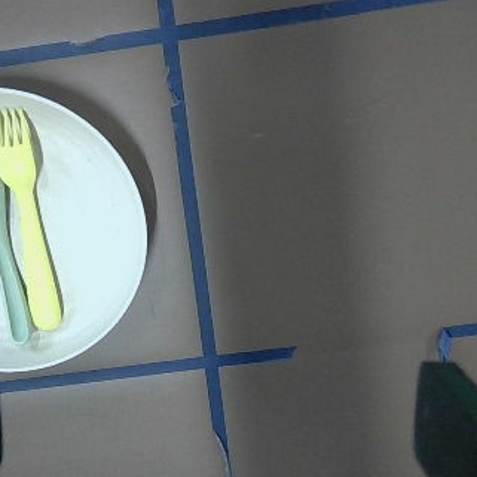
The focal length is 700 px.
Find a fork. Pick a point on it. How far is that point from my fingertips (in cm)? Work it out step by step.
Where the fingertips would meet: at (206, 382), depth: about 15.9 cm
Fork: at (17, 167), depth: about 45.0 cm
Forward = object depth - fingertip depth = 45.0 - 15.9 = 29.1 cm
Right of the fingertips: about -10.2 cm
Down from the fingertips: about -6.9 cm
Total distance = sqrt(forward^2 + right^2 + down^2) = sqrt(29.1^2 + (-10.2)^2 + (-6.9)^2) = 31.6 cm
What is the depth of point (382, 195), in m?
0.468
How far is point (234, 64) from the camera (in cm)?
44.4
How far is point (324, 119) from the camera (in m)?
0.453
